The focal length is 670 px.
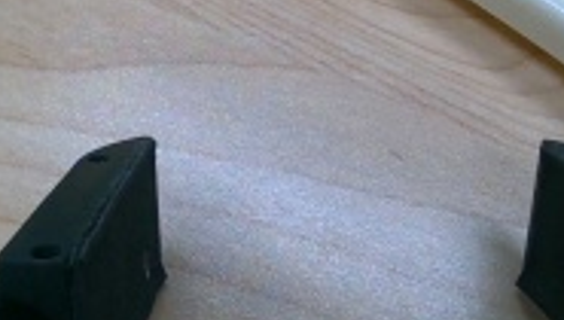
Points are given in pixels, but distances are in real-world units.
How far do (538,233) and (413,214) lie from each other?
0.088 ft

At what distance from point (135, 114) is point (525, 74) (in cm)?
7.5

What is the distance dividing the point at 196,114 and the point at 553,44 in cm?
6.8

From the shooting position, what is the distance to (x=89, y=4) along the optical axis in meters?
0.14

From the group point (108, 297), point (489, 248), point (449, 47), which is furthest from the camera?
point (449, 47)

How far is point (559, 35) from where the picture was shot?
0.12m

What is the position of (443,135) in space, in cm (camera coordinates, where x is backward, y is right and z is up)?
(-12.0, 2.9, 0.5)

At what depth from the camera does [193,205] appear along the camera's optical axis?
114 millimetres

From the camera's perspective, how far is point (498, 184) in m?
0.12

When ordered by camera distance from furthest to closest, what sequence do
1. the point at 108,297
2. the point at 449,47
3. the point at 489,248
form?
the point at 449,47
the point at 489,248
the point at 108,297

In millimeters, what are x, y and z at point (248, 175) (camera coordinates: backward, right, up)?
(-116, -6, -3)

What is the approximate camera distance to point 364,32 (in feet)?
0.43

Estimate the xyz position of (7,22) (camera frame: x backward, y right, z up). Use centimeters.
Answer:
(-13.4, -5.5, 2.8)

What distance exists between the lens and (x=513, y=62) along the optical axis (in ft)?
0.42

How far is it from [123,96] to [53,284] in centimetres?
6.6

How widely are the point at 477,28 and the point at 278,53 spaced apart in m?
0.04

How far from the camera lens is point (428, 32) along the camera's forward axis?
0.433 feet

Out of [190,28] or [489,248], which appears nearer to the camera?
[489,248]

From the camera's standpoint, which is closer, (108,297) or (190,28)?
(108,297)

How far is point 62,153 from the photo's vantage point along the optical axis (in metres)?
0.12

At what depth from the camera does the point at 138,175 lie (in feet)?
0.28
